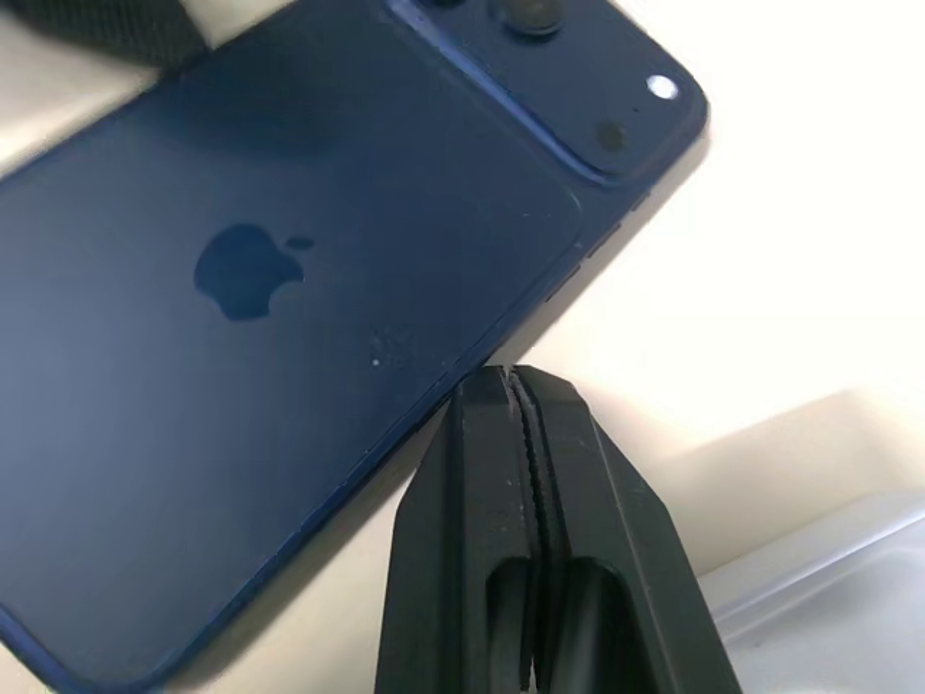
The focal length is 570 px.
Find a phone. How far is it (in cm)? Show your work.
Position in the image: (257, 268)
Edge pixels: (104, 118), (415, 427)
Size in the image = √((415 − 104)² + (427 − 118)²) = 438 px
Actual size ≈ 7.5 cm
Distance = focal length × actual size / size in the image = 570 × 7.5 / 438 = 9.8 cm
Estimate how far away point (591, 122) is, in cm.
11.0
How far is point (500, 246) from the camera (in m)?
0.099
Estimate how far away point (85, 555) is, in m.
0.077
